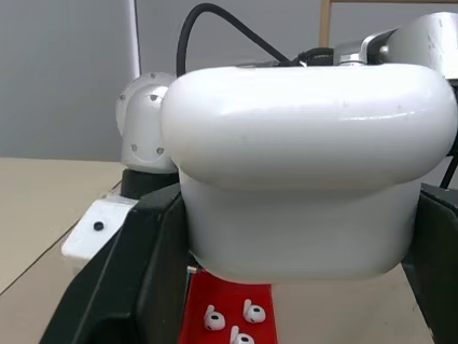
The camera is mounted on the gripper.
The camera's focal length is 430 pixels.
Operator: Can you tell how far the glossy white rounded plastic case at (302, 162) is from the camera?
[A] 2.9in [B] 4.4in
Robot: A
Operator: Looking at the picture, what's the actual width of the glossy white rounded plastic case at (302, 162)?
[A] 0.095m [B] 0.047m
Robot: B
